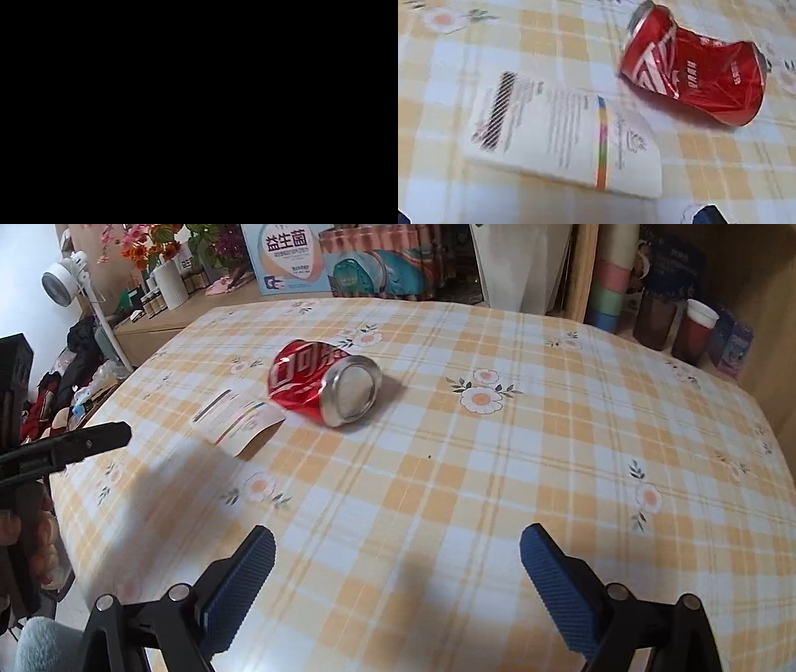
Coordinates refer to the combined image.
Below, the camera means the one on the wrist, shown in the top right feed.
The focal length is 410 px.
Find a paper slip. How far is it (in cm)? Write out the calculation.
Pixel: (563, 142)
Edge pixels: (473, 111), (659, 155)
Span in the image = sqrt((659 - 473)**2 + (155 - 111)**2) = 191 px
Physical span ~ 11.0 cm
Depth = focal length * physical span / span in the image = 410 * 11.0 / 191 = 23.6 cm
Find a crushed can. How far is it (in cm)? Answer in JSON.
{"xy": [692, 74], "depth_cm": 25.5}
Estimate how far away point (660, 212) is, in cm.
22.3
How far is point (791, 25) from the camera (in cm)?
43.7
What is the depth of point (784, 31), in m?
0.42
